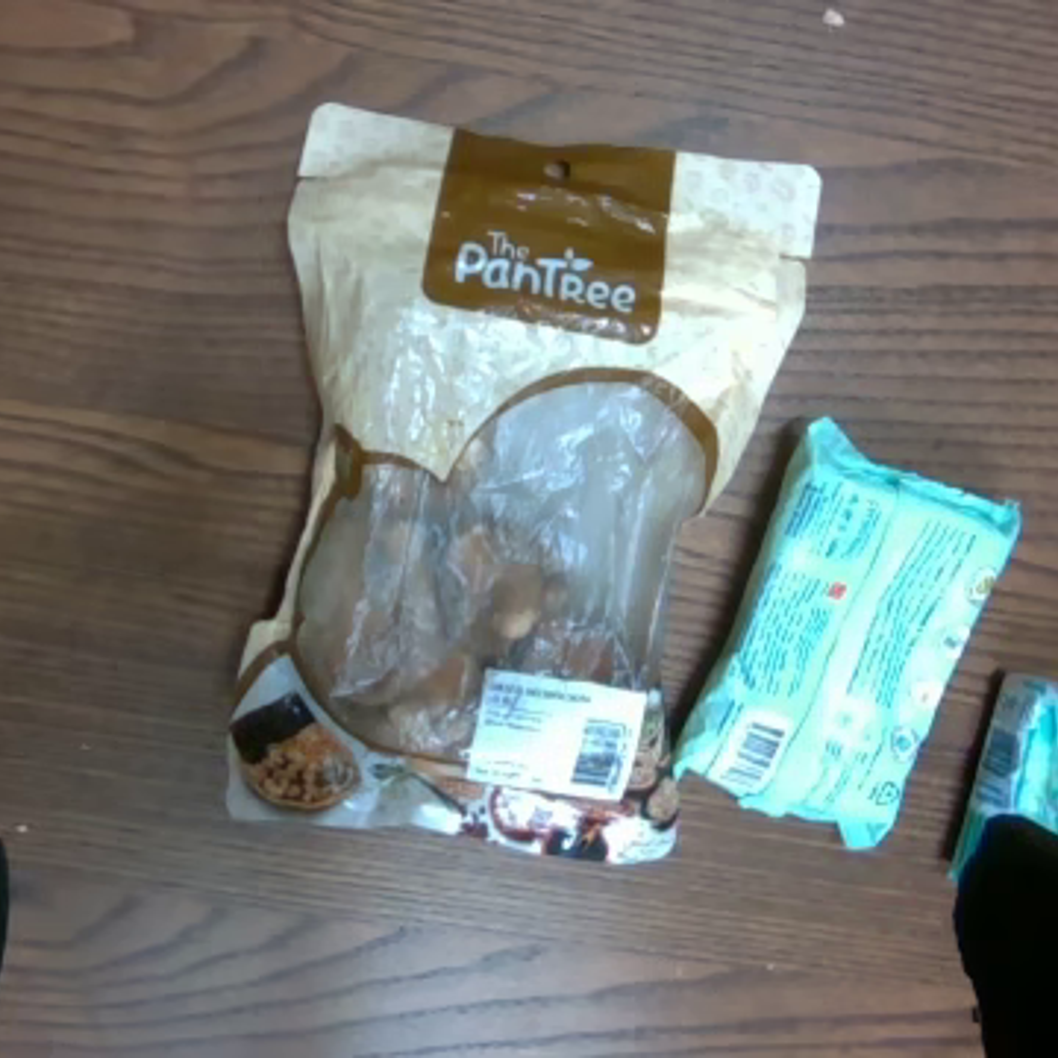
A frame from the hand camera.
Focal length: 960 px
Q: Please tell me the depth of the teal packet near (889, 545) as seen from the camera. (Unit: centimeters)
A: 29.2 centimeters
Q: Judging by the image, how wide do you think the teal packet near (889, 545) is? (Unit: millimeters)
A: 71 millimeters
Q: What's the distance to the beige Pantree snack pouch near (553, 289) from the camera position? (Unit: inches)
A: 11.0 inches
